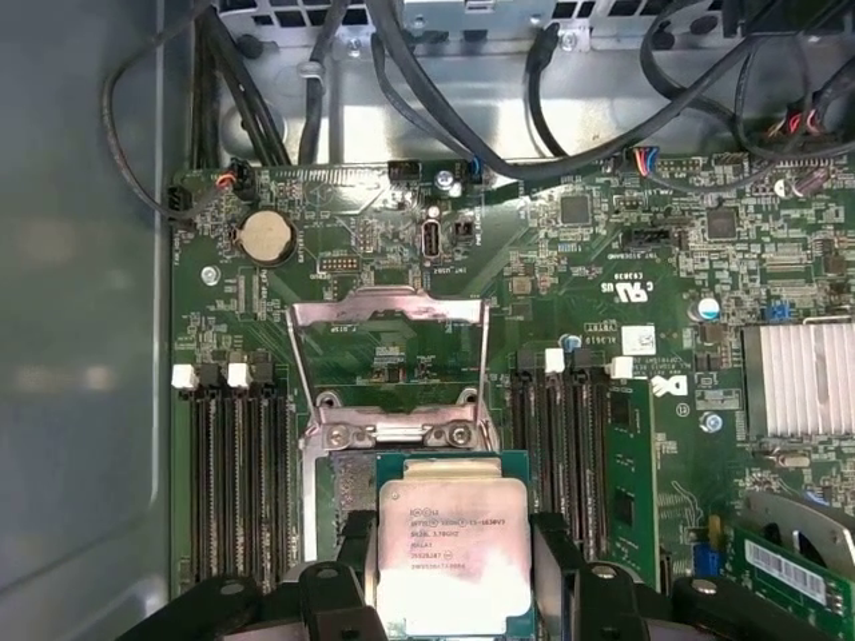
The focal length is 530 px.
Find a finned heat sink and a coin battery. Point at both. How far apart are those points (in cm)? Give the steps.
Finned heat sink: pixel (802, 377), depth ≈ 19.6 cm
Coin battery: pixel (266, 237), depth ≈ 20.6 cm
Difference across the image ≈ 21.0 cm
Depth difference = 20.6 - 19.6 = 1.0 cm
Total distance = √(difference across the image² + depth difference²) = √(21.0² + 1.0²) = 21.0 cm
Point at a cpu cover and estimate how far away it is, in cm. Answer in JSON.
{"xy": [388, 311], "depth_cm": 21.0}
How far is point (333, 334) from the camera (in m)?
0.209
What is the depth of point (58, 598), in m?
0.148
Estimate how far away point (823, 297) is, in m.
0.208
